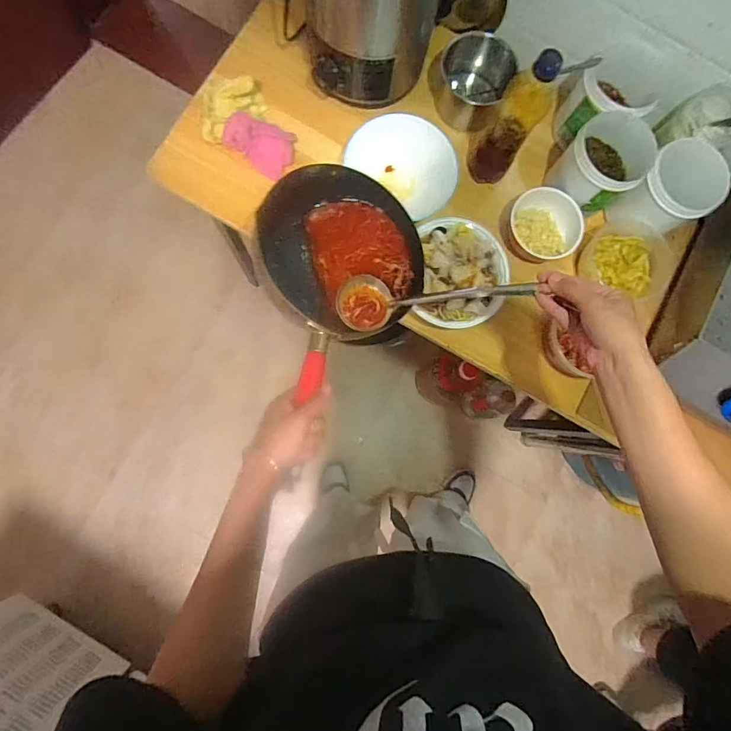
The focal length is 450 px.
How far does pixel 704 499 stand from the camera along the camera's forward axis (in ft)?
1.210

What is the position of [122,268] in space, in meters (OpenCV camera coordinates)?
(-0.780, -0.311, 1.430)

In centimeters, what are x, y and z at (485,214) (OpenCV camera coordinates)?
(23.5, -29.6, 87.3)

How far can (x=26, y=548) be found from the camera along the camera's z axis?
1.307 meters

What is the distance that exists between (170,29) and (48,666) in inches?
78.41

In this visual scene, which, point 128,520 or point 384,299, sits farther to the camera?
point 128,520

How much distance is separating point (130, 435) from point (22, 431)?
29.2 centimetres

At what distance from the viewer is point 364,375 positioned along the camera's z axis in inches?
58.57

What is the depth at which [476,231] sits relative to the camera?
2.275 feet

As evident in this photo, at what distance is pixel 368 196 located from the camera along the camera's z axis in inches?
23.79

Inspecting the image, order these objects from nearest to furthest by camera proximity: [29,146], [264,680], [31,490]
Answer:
[264,680] → [31,490] → [29,146]

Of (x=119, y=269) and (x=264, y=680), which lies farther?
(x=119, y=269)

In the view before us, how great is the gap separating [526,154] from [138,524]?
55.38 inches

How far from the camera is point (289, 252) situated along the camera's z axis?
23.06 inches

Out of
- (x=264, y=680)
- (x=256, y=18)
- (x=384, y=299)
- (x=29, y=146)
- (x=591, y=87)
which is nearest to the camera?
(x=264, y=680)

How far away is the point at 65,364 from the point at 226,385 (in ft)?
1.582

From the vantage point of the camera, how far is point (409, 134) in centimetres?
69.2

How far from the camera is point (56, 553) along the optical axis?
1.318 meters

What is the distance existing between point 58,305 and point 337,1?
1.262 m

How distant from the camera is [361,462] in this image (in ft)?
4.923

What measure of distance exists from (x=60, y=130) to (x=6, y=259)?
1.496 feet

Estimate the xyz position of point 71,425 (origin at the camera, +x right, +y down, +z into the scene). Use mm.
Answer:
(-875, 179, 1330)

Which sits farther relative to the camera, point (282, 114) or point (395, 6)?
point (282, 114)
